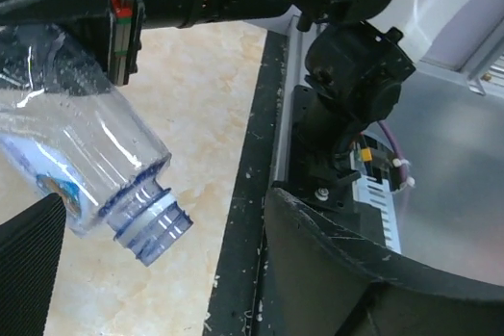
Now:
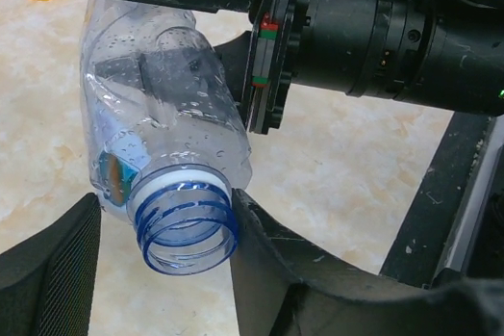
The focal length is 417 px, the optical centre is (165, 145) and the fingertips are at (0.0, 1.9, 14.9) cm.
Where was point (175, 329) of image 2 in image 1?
[86, 278]
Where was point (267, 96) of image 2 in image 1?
[125, 63]
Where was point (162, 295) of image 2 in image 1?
[69, 253]
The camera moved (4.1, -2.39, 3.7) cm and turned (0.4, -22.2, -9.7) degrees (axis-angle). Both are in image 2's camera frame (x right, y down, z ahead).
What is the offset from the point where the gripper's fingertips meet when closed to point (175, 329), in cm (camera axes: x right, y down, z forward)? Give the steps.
Same point in image 1: (86, 278)
Lens distortion: small
Without the rotation = (86, 278) rotated by (-0.4, 22.2, 9.7) degrees = (227, 279)
Parallax in x = 227 - 175 = 52 px
Pixels from centre = 227 - 165 = 62 px
Depth = (focal length * move right - pixels from centre * move ahead) / parallax = (417 * 4.1 - 62 * 3.7) / 52 = (1709.7 - 229.4) / 52 = 1480.3 / 52 = 28.5 cm
Right of the camera = (x - centre x) * depth / focal length = (175 - 165) * 28.5 / 417 = 0.7 cm
Down from the camera = (y - centre y) * depth / focal length = (329 - 145) * 28.5 / 417 = 12.6 cm
From the fingertips = (right, down, depth) - fingertips = (0.7, 12.6, 28.5) - (0.0, 1.9, 14.9) = (0.7, 10.7, 13.6) cm
Would closing now pinch that exact spot? no
